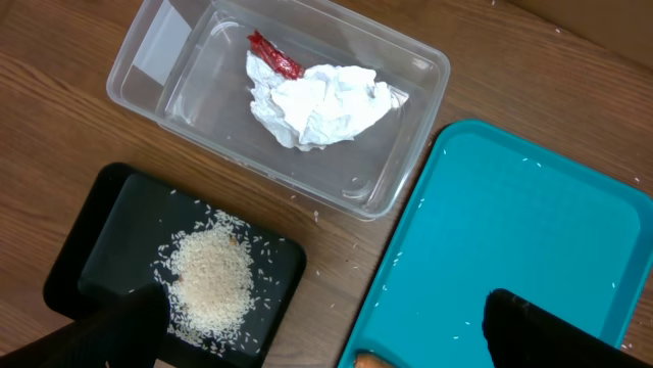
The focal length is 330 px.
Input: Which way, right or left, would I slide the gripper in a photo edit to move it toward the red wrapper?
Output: left
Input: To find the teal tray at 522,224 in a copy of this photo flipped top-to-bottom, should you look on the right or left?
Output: right
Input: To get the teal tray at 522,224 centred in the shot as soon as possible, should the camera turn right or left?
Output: right
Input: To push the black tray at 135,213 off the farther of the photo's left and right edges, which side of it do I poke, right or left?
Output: left
